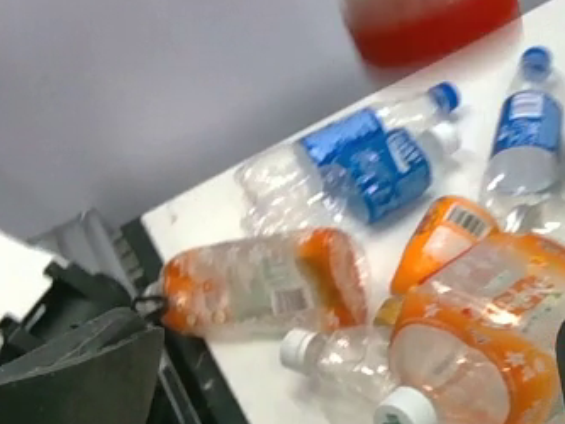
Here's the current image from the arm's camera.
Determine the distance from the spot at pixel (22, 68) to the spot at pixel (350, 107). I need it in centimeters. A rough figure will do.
33 centimeters
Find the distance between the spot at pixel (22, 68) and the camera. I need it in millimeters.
701 millimeters
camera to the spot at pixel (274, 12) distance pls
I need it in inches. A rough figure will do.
30 inches
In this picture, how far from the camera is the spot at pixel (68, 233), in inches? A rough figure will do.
31 inches
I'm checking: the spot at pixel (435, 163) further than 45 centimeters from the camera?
yes
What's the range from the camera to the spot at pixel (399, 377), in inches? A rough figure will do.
16 inches
